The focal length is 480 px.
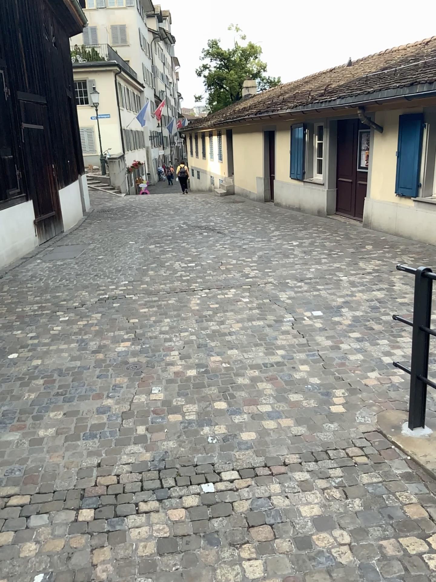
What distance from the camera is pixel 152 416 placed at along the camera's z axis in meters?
3.15

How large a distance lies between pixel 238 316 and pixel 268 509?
2742 millimetres

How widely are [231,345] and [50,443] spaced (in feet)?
5.91

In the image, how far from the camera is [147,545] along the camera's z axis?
2.08 meters

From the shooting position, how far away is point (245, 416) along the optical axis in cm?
313

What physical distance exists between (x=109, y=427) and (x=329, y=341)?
2.08m

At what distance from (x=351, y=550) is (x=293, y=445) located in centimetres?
82

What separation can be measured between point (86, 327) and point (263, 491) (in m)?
2.87

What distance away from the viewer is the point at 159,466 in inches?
104

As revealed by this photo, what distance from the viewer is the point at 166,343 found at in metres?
4.32

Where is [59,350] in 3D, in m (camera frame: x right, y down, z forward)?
(-1.38, 0.57, 4.23)

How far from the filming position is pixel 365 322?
15.0ft

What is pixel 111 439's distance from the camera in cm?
291

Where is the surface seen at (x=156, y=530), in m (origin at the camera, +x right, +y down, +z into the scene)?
(-0.27, 1.10, 2.17)

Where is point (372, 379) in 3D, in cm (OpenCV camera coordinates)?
(114, 69, 354)

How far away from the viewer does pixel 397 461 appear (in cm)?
261

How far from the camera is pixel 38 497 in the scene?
241 centimetres

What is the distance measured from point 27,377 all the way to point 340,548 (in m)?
2.66
